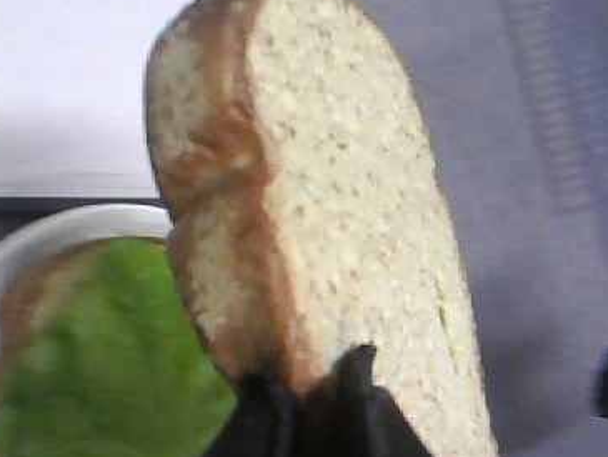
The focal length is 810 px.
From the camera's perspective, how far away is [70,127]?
32.8 centimetres

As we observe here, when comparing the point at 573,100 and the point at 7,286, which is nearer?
the point at 7,286

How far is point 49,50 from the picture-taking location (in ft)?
1.093

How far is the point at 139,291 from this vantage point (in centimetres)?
27.8

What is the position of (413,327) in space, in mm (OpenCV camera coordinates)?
(20, 18, 147)

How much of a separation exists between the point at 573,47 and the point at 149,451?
0.644 m

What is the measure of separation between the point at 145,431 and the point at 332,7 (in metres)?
0.167

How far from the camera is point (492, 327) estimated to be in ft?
1.720

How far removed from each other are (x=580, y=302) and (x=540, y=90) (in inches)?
7.26

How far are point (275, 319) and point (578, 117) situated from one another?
0.682 meters

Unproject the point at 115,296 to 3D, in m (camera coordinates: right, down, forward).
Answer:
(-0.063, 0.023, 0.276)

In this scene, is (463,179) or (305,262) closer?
(305,262)

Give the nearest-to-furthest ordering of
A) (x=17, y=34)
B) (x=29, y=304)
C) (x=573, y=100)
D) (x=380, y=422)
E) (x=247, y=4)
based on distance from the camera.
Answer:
(x=380, y=422) < (x=247, y=4) < (x=29, y=304) < (x=17, y=34) < (x=573, y=100)

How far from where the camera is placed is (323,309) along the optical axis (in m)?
0.122

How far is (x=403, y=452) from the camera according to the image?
0.316ft

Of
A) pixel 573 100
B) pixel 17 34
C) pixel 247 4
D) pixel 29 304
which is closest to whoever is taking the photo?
pixel 247 4

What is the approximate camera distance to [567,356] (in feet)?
1.934

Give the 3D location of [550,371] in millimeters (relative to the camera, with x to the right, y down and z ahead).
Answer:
(172, 99, 564)

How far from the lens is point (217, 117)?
12.3cm

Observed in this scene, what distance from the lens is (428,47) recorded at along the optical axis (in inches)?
22.65

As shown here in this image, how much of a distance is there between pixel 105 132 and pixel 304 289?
24.0 cm

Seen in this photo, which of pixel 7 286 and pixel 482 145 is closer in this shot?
pixel 7 286

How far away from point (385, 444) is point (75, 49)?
28.4 cm
